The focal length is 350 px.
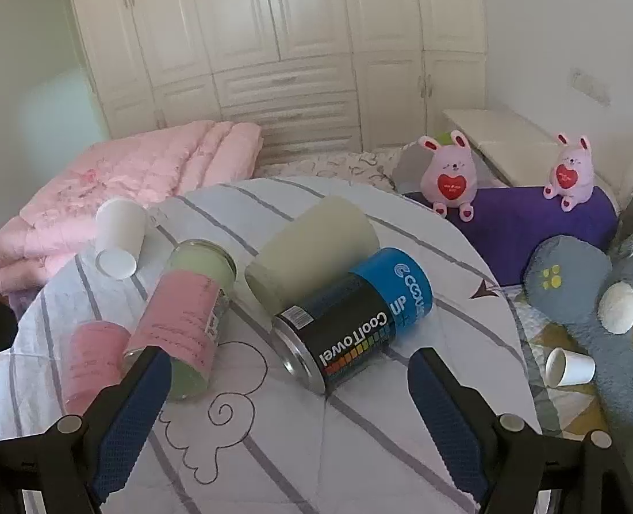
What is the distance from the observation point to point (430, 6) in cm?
149.6

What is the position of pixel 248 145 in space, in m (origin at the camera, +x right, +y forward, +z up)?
(-0.279, 1.415, 0.470)

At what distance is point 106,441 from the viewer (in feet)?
0.206

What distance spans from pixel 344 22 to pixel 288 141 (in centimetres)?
78.4

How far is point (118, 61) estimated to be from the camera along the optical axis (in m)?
1.670

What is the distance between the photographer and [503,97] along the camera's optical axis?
1.577m

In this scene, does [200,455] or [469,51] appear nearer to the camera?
[200,455]

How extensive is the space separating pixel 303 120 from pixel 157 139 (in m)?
0.881

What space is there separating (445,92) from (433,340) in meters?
1.957

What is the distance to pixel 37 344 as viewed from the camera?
11.71 inches

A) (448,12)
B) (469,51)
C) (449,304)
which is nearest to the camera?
(449,304)

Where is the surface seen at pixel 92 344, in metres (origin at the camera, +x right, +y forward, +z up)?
(-0.169, 0.224, -0.067)

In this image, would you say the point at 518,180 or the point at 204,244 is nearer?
the point at 204,244

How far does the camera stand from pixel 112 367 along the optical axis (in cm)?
22.3

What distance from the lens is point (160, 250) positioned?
0.416 meters

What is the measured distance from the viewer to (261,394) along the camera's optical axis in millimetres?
247

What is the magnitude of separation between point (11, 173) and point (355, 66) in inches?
98.65

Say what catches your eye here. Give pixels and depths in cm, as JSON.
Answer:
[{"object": "black-and-blue CoolTowel can", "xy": [355, 319], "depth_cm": 22.8}, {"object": "cup", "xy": [118, 239], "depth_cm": 36.0}, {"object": "beige cylinder", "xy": [311, 253], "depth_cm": 28.4}]
